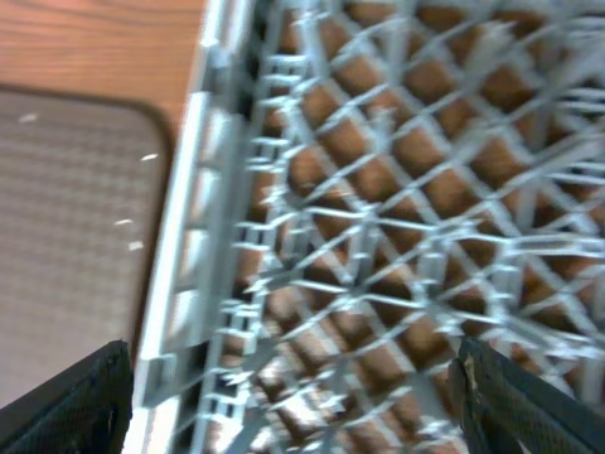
1. Quick one: pixel (463, 175) nearer the lens than pixel (122, 254)?
yes
2. Quick one: pixel (76, 299) nearer the lens than pixel (487, 146)?
no
3. Quick one: pixel (170, 77) nearer the lens than pixel (343, 377)?
no
4. How far off is pixel (589, 157) from whoever took this picture? (Unit: centimeters)
approximately 27.8 centimetres
